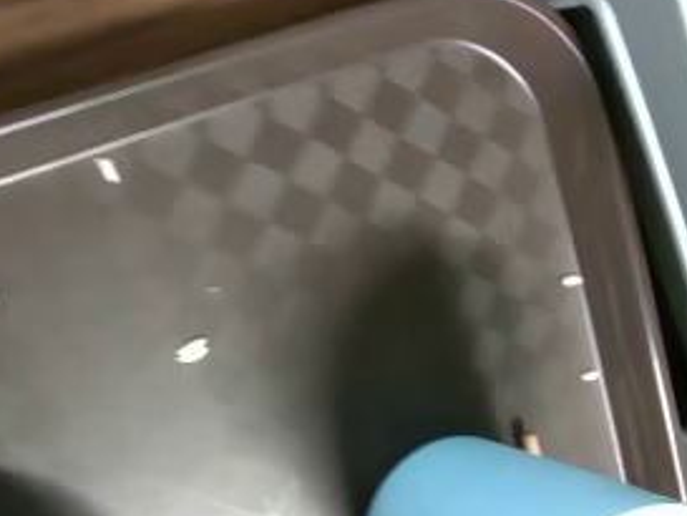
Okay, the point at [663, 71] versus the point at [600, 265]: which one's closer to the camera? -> point at [663, 71]
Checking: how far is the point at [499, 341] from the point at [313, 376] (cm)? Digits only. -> 6.1
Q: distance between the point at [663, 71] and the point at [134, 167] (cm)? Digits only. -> 13.5
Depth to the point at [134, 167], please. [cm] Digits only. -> 20.3
